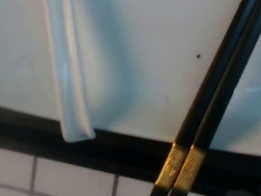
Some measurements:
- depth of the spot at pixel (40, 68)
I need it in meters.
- 0.215 m
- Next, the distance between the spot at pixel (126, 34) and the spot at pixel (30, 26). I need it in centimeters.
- 5.2 cm
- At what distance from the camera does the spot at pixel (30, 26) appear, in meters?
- 0.216 m
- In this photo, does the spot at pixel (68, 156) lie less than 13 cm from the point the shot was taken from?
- no
